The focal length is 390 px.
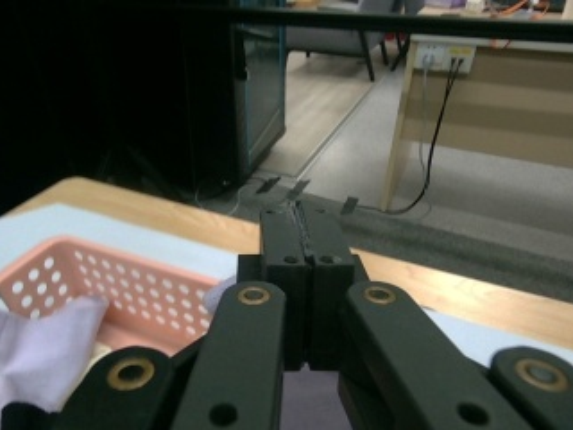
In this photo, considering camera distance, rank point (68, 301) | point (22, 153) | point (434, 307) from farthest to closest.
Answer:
point (22, 153)
point (434, 307)
point (68, 301)

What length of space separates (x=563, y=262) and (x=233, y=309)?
1670 mm

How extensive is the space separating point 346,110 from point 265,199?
117.8 centimetres

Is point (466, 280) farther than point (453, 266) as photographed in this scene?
No

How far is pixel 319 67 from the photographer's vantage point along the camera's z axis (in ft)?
11.381

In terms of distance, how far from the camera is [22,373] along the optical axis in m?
0.266

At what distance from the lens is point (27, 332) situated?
281 millimetres

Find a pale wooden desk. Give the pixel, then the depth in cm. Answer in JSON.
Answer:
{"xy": [527, 97], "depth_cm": 121.4}

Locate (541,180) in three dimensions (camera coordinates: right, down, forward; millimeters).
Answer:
(1179, -162, 1868)

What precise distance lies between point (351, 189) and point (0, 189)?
134.5 centimetres

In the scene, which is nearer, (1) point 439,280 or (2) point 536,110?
(1) point 439,280

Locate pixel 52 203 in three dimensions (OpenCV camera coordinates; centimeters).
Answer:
(-34.2, -1.7, 54.8)

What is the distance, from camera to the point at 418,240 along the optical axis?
1510 millimetres

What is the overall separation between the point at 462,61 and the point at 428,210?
64.0 centimetres

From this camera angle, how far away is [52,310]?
0.320 meters

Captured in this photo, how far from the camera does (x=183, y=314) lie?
0.994ft

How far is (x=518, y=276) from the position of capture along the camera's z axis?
1.352m

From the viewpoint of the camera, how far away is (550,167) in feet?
6.427
